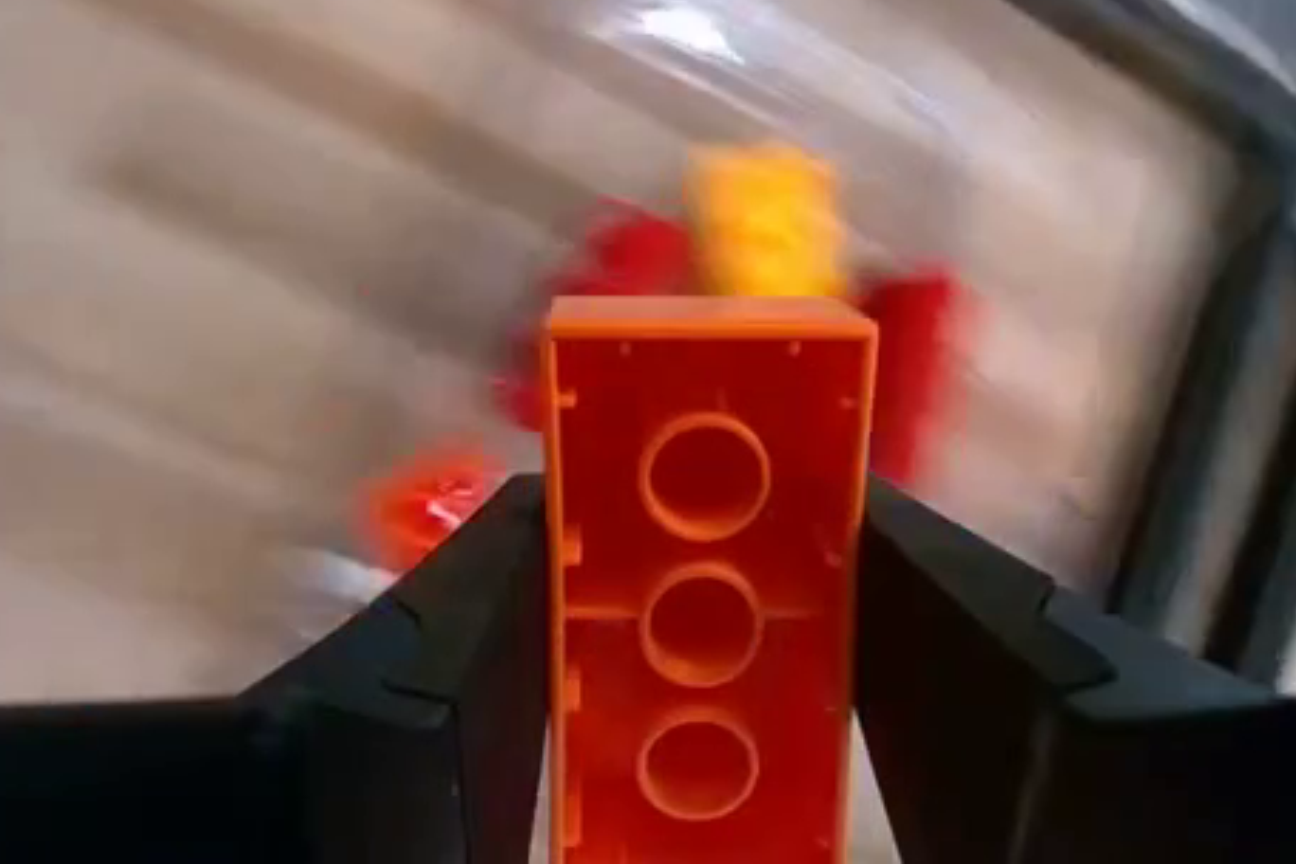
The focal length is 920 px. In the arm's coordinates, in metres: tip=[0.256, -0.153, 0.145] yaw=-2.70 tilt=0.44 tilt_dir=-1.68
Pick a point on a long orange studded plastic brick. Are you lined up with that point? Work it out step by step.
Long orange studded plastic brick: pixel (709, 586)
Where the gripper would land: (703, 508)
Error right in the picture ~ -0.005 m
Error up in the picture ~ -0.004 m
Picture right, in the arm's axes = (cos(yaw), sin(yaw)) = (cos(-2.70), sin(-2.70)) = (-0.904, -0.427)
Picture up, in the arm's axes = (-sin(yaw), cos(yaw)) = (0.427, -0.904)
Move = error right * picture right + error up * picture up = -0.005 * (-0.904, -0.427) + (-0.004) * (0.427, -0.904) = (0.003, 0.006) m
Target = tip + move = (0.256, -0.153) + (0.003, 0.006) = (0.259, -0.147) m
Distance to move = sqrt(0.003**2 + 0.006**2) = 0.007 m
Lined up (within 0.02 m)? 0.007 < 0.02, so yes
